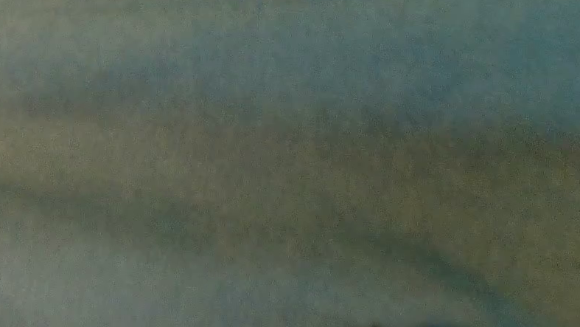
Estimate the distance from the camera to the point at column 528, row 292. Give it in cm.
13.0 centimetres
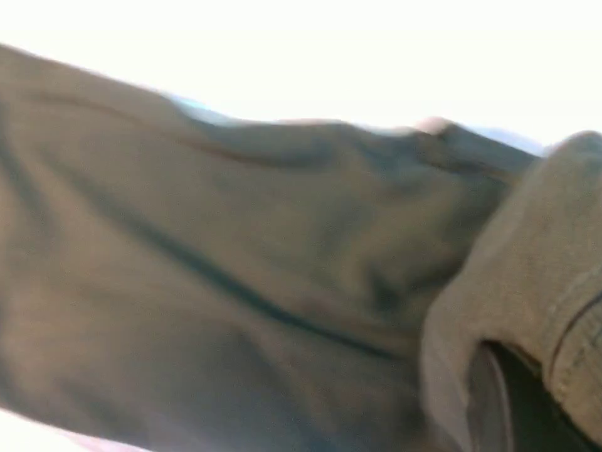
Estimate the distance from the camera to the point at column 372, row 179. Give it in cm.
35.9 centimetres
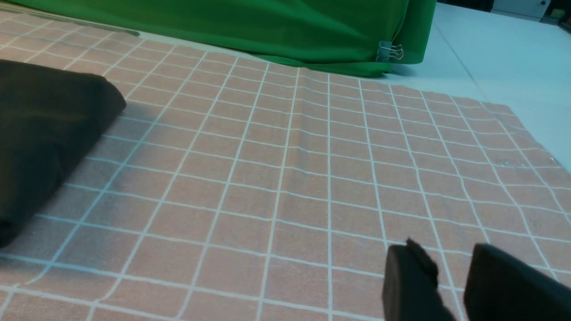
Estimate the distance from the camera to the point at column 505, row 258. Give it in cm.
10.7 centimetres
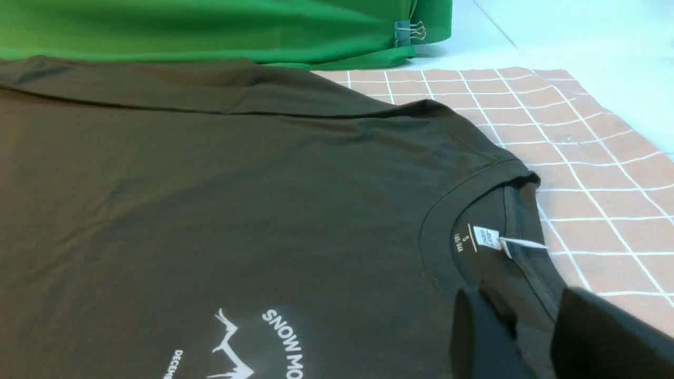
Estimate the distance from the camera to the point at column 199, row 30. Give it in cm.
55.7 centimetres
